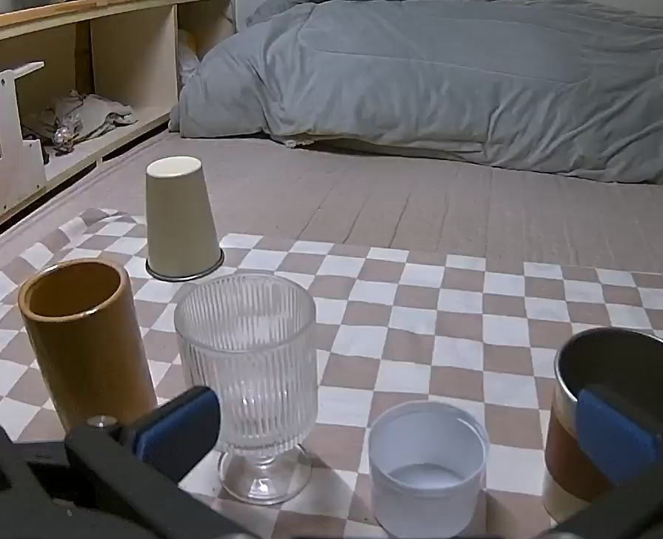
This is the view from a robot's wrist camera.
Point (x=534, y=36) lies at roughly 1099 mm from the camera.
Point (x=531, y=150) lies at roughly 1039 mm from the camera.
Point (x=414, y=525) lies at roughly 275 mm from the camera.
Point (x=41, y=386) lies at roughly 394 mm from the camera.
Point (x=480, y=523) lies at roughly 289 mm from the camera.
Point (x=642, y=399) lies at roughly 271 mm from the camera.
